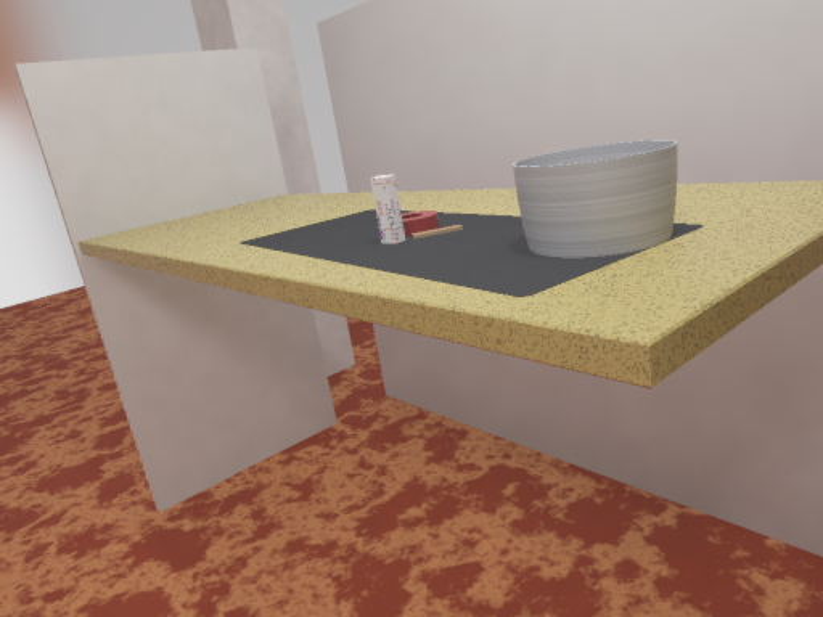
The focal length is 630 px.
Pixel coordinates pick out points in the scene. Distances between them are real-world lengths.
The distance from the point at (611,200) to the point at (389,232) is 0.289 metres.
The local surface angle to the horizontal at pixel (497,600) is 0°.
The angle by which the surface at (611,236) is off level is 82°.
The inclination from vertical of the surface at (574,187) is 2°.
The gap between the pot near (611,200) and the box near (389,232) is 0.165 metres.
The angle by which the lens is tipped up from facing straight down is 73°.
